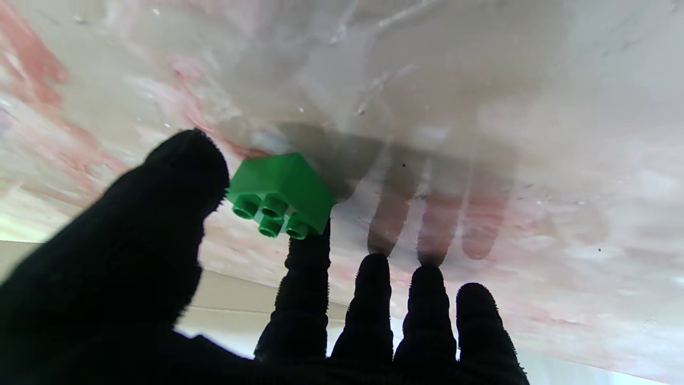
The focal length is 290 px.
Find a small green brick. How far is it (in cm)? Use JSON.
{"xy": [279, 195], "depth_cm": 11.2}
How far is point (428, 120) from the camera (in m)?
0.090
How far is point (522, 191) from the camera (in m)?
0.105
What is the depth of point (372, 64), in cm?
7.9
